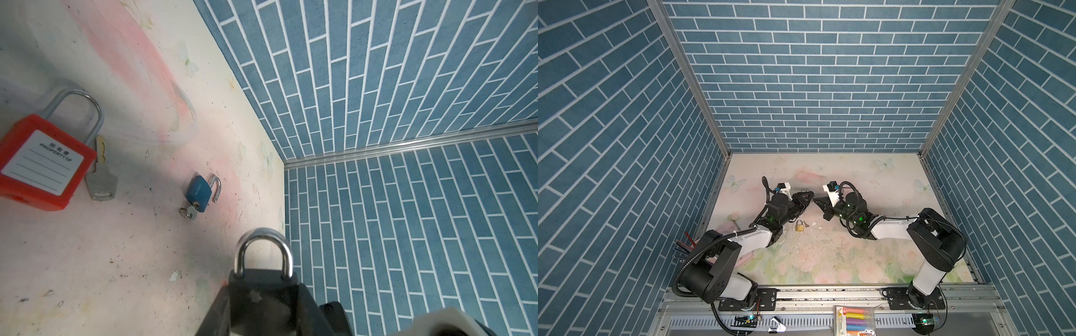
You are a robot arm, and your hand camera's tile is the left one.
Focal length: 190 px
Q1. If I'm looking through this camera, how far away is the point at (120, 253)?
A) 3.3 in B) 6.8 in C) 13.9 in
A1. B)

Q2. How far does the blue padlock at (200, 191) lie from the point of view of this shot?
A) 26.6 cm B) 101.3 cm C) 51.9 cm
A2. A)

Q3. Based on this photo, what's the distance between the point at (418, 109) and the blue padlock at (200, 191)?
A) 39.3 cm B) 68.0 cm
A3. B)

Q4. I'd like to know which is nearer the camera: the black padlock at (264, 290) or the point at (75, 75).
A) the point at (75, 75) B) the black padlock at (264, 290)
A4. B)

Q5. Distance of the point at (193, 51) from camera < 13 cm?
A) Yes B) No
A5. B)

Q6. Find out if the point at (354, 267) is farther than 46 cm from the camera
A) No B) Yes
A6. B)

